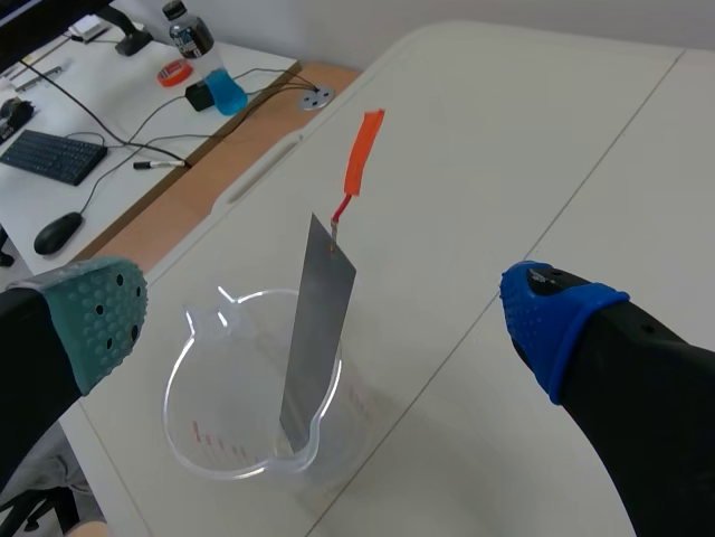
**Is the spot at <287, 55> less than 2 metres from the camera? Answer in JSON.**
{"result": true}

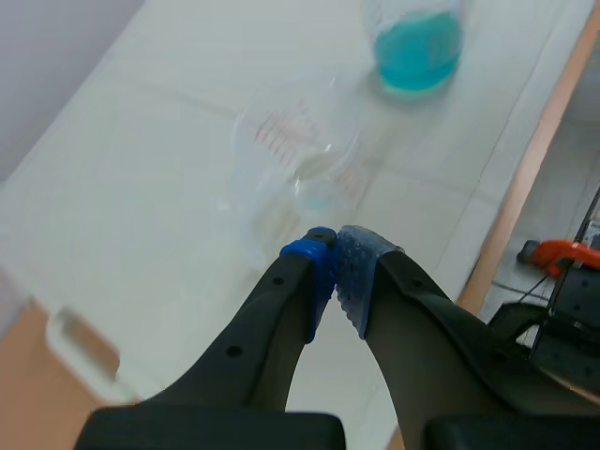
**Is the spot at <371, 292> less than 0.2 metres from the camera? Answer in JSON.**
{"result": true}

